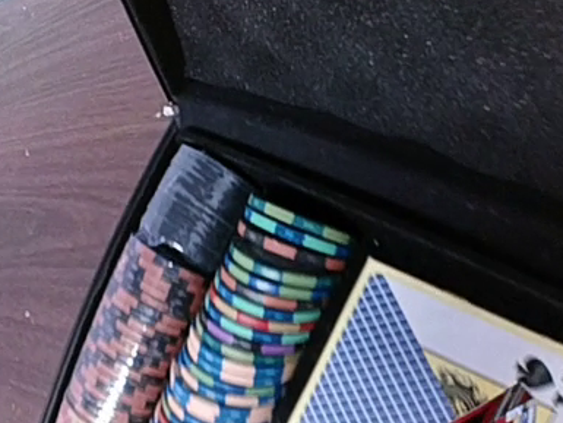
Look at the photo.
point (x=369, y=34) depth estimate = 0.123 meters
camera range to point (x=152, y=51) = 0.176 meters
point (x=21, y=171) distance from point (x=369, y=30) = 0.272 meters
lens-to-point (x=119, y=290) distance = 0.172 meters
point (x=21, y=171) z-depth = 0.307 meters
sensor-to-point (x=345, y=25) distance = 0.126 meters
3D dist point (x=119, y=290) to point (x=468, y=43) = 0.139 meters
